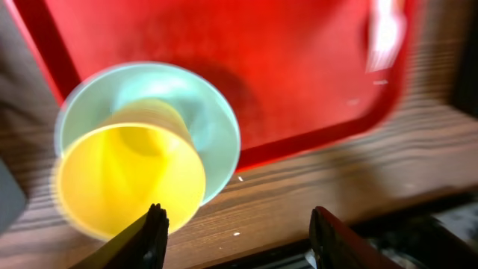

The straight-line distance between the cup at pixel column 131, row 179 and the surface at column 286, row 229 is 20.3 cm.
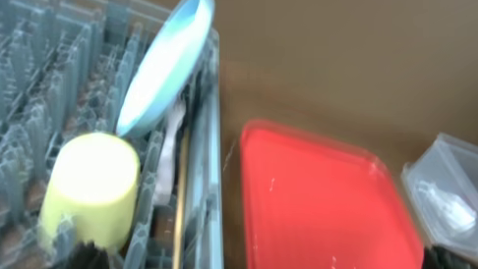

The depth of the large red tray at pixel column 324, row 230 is 43.1 cm.
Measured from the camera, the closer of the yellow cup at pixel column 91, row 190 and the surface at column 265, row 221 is the yellow cup at pixel column 91, row 190.
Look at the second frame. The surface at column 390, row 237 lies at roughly 46.7 cm from the camera.
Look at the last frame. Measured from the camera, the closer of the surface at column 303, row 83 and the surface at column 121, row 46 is the surface at column 121, row 46.
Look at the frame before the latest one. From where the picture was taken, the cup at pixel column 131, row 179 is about 17.7 cm away.
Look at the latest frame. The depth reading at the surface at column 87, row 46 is 41.5 cm.
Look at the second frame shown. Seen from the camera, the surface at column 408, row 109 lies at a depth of 74.4 cm.
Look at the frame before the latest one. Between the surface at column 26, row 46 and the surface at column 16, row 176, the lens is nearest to the surface at column 26, row 46.
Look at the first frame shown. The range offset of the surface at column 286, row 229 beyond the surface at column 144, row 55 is 11.6 cm.
